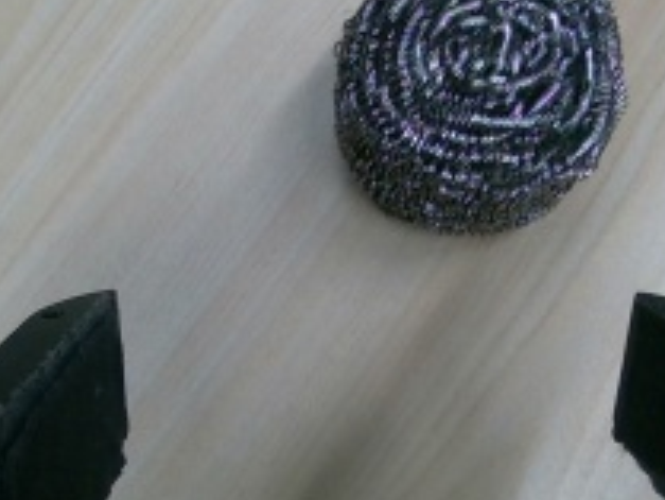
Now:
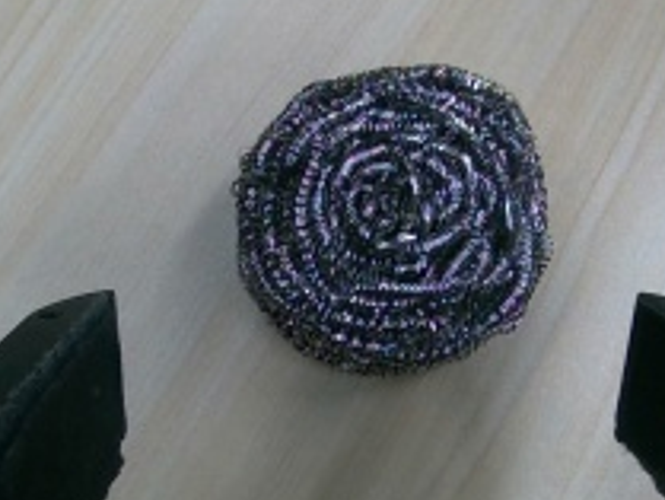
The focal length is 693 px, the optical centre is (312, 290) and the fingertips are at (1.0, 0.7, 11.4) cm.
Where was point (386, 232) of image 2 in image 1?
[479, 73]
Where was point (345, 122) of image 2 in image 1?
out of view
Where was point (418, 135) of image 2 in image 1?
out of view
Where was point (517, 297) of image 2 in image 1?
[593, 142]
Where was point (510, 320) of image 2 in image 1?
[585, 165]
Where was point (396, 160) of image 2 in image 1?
[490, 14]
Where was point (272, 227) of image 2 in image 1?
[374, 70]
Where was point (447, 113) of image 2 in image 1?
out of view
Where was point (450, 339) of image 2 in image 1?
[531, 174]
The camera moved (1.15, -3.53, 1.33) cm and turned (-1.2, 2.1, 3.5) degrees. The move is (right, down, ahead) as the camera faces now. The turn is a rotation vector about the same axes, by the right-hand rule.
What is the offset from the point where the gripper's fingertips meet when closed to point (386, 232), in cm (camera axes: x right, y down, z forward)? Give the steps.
Same point in image 1: (479, 73)
Lens distortion: small
With the camera's turn undone = (479, 73) rotated by (1.2, -2.1, -3.5) degrees = (439, 50)
Disparity in y = 50 - 232 = -182 px
Pixels from centre = 50 - 290 = -240 px
Depth = (focal length · move down - pixels from centre · move ahead) / disparity = (693 · (-3.53) - (-240) · 1.33) / (-182) = (-2446.29 - (-319.2)) / (-182) = -2127.09 / (-182) = 11.7 cm
Right of the camera = (x - centre x) · depth / focal length = (386 - 312) · 11.7 / 693 = 1.2 cm
Down from the camera = (y - centre y) · depth / focal length = (232 - 290) · 11.7 / 693 = -1.0 cm
Offset = (right, down, depth) - fingertips = (1.2, -1.0, 11.7) - (1.0, 0.7, 11.4) = (0.2, -1.7, 0.3) cm
Is that point where the fingertips would close? maybe
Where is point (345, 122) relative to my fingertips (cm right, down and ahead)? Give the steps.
Same point in image 1: out of view, so can't triangulate
Depth by eye ≈ 12.4 cm
Right of the camera = (x - centre x) · depth / focal length = (345 - 312) · 12.4 / 693 = 0.6 cm
Down from the camera = (y - centre y) · depth / focal length = (122 - 290) · 12.4 / 693 = -3.0 cm
Offset = (right, down, depth) - fingertips = (0.6, -3.0, 12.4) - (1.0, 0.7, 11.4) = (-0.4, -3.7, 1.0) cm
Is that point where the fingertips would close? no
